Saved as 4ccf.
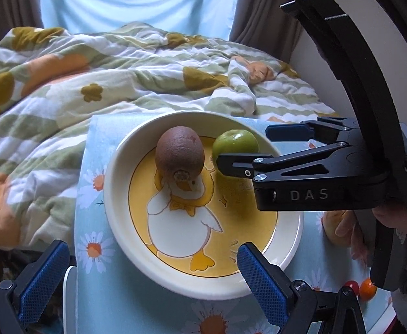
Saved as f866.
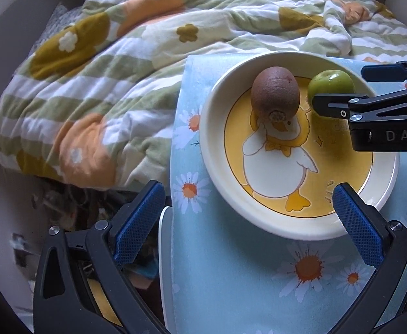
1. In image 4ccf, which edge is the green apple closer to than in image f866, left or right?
left
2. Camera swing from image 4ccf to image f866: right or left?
left
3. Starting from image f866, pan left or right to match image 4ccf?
right
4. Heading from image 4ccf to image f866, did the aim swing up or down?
down
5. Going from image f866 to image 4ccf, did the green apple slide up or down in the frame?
down
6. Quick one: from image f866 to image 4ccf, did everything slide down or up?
down
